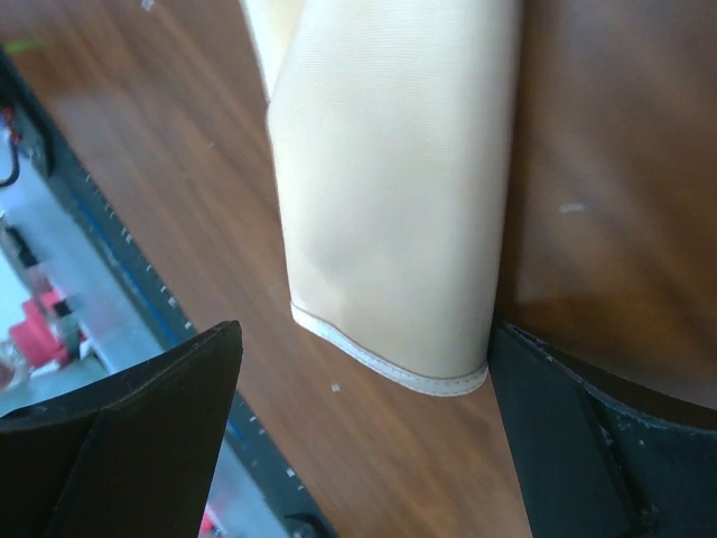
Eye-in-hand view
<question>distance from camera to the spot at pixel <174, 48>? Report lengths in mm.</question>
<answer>Approximately 205 millimeters.</answer>
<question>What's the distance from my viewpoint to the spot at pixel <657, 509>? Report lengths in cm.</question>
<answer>Approximately 6.5 centimeters.</answer>
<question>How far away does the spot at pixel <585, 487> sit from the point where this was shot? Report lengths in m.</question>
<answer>Approximately 0.084 meters.</answer>
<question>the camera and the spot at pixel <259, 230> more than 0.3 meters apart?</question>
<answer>Nope.</answer>
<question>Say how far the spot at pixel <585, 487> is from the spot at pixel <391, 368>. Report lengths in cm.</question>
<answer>Approximately 7.8 centimeters.</answer>
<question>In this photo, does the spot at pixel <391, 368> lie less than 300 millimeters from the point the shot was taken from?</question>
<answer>Yep.</answer>
